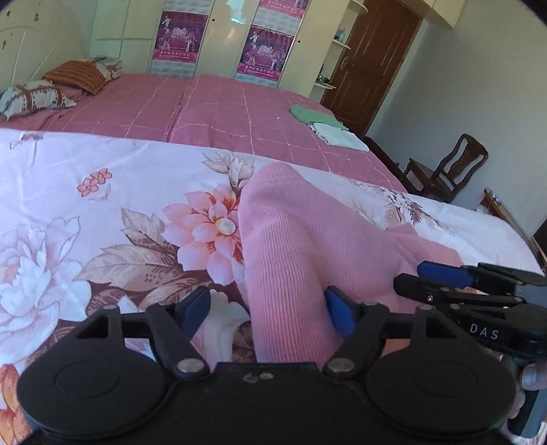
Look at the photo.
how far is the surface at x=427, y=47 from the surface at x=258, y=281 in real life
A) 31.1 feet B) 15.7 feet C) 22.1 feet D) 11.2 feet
D) 11.2 feet
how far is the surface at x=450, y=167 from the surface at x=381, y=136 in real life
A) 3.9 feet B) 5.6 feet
A) 3.9 feet
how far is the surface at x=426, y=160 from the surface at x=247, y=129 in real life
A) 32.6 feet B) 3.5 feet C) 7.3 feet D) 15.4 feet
C) 7.3 feet
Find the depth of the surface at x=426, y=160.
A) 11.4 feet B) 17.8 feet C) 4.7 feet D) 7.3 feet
D) 7.3 feet
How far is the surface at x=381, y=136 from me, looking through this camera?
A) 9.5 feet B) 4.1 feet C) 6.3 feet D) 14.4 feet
A) 9.5 feet
